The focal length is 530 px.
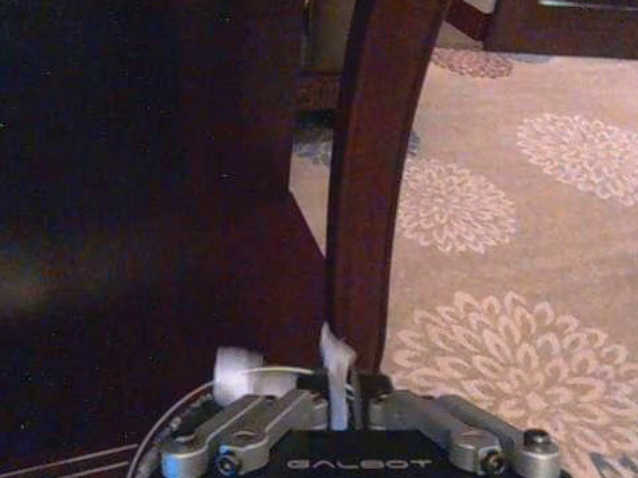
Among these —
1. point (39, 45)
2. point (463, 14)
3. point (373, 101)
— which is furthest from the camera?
point (463, 14)

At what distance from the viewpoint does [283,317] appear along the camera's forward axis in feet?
2.440

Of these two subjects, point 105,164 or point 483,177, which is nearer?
point 105,164

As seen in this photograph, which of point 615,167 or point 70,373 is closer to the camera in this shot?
point 70,373

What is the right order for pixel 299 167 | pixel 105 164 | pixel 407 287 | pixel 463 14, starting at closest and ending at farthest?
pixel 105 164
pixel 407 287
pixel 299 167
pixel 463 14

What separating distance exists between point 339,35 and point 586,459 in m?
0.901

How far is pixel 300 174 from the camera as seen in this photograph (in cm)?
114.6

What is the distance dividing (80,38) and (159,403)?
457mm

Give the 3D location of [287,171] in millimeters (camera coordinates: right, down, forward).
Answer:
(-55, -117, 923)

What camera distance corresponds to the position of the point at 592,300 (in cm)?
94.3

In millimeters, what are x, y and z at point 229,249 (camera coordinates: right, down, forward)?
(-141, 17, 830)

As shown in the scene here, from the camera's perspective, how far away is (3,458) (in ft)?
1.810

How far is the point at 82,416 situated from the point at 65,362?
0.087 meters

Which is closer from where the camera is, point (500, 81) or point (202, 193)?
point (202, 193)

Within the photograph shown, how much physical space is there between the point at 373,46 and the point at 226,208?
52.1 cm

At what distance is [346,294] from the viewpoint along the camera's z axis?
1.914ft

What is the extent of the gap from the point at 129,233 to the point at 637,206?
1100mm

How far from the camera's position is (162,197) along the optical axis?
824 millimetres

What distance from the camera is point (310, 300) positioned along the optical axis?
0.775 metres

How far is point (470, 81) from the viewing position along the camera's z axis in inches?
65.40

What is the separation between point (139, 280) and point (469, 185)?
2.498 ft

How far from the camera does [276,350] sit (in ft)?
2.285

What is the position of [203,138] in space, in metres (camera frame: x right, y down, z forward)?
(-0.176, -0.154, 0.809)
